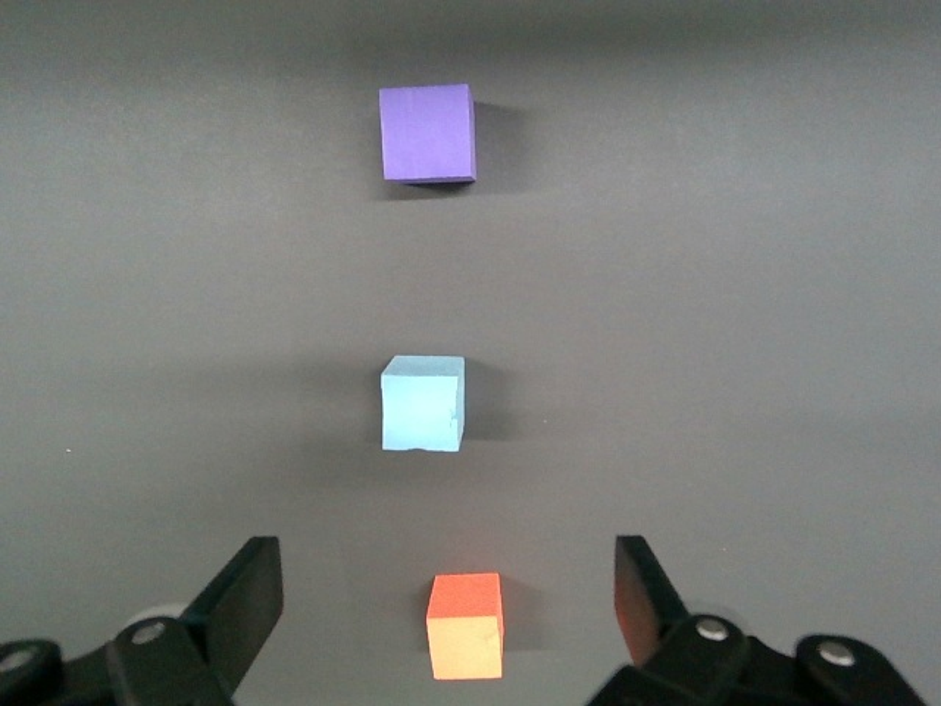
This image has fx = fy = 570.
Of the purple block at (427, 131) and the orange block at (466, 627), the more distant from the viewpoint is the orange block.
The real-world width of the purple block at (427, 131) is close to 2.5 inches.
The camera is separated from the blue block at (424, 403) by 16.7 inches.
